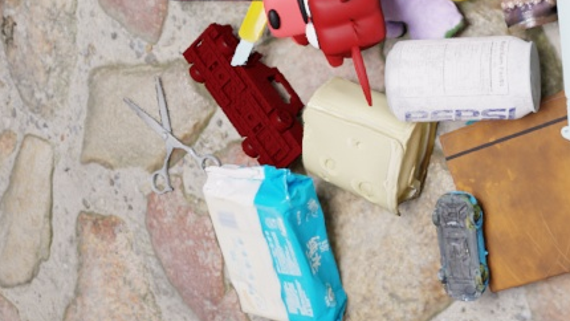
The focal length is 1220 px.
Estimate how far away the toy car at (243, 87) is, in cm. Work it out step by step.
Opposite edges: (205, 28), (297, 159)
Real size parallel to the image plane ≈ 17.2 cm
Apparent size = √((297 - 205)² + (159 - 28)²) = 160 px
Distance from the camera = focal length · real size / apparent size = 1220 · 17.2 / 160 = 131.2 cm
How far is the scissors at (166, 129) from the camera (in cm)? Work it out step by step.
Opposite edges: (155, 77), (217, 165)
Real size parallel to the image plane ≈ 12.4 cm
Apparent size = √((217 - 155)² + (165 - 77)²) = 108 px
Distance from the camera = focal length · real size / apparent size = 1220 · 12.4 / 108 = 140.1 cm
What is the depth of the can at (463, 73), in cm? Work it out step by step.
Opposite edges: (385, 83), (541, 76)
Real size parallel to the image plane ≈ 14.8 cm
Apparent size = √((541 - 385)² + (83 - 76)²) = 156 px
Distance from the camera = focal length · real size / apparent size = 1220 · 14.8 / 156 = 115.7 cm
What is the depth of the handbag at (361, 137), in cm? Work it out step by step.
Opposite edges: (303, 114), (426, 171)
Real size parallel to the image plane ≈ 13.8 cm
Apparent size = √((426 - 303)² + (171 - 114)²) = 136 px
Distance from the camera = focal length · real size / apparent size = 1220 · 13.8 / 136 = 123.8 cm
